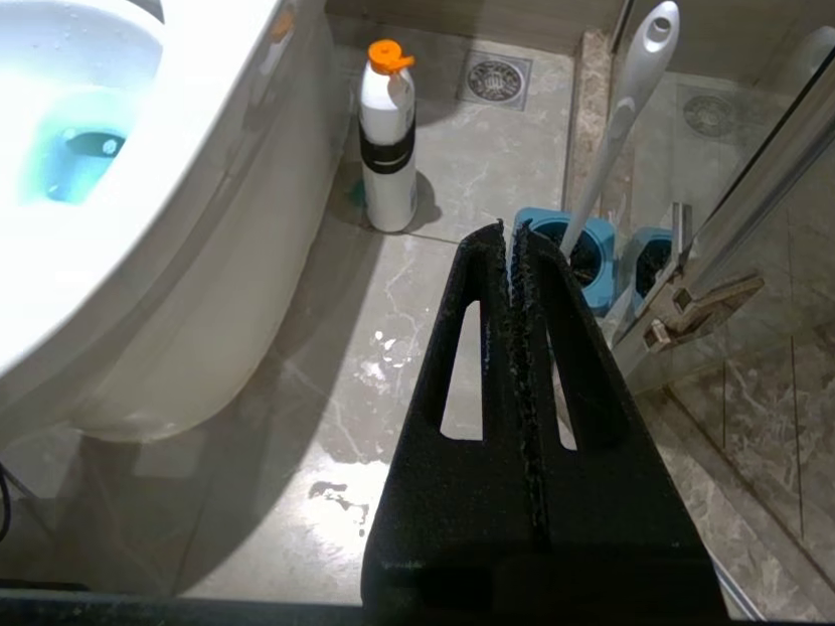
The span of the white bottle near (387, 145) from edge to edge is 5.8 cm.
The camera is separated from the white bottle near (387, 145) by 67.5 cm.
